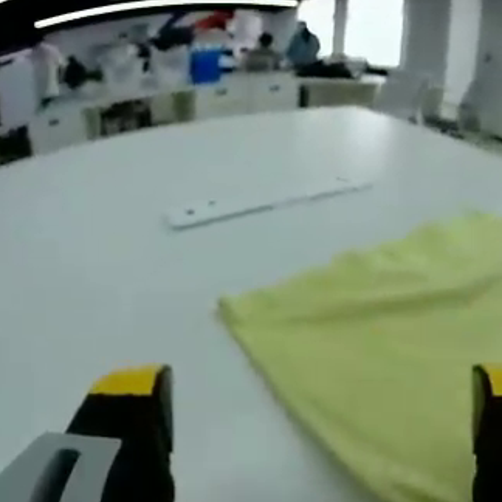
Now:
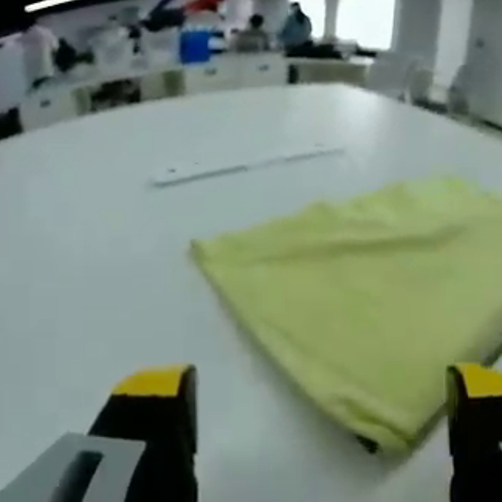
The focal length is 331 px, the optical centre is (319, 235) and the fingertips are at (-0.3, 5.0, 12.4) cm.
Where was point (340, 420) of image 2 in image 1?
out of view
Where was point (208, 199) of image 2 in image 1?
[230, 245]
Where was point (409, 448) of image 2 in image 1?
out of view
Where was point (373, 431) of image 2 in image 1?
out of view
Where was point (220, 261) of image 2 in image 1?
[251, 323]
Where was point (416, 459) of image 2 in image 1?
out of view
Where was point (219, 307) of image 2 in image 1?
[253, 375]
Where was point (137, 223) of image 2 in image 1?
[155, 273]
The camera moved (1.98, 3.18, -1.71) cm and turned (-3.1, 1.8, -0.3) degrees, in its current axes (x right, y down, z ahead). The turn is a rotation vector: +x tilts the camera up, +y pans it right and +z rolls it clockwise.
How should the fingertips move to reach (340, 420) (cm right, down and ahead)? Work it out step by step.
Match in image 1: out of view, so can't triangulate
Depth by eye: about 13.9 cm
Right of the camera: about 1.0 cm
Down from the camera: about 8.8 cm
From the fingertips = (right, down, depth) - fingertips = (1.0, 8.8, 13.9) - (-0.3, 5.0, 12.4) = (1.3, 3.8, 1.5) cm
Between the fingers? no
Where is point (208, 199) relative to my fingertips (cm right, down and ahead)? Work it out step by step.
Match in image 1: (230, 245)
Lens distortion: too large to triangulate
Depth by eye: about 34.2 cm
Right of the camera: about -12.1 cm
Down from the camera: about -3.9 cm
From the fingertips = (right, down, depth) - fingertips = (-12.1, -3.9, 34.2) - (-0.3, 5.0, 12.4) = (-11.8, -8.9, 21.8) cm
Between the fingers? no
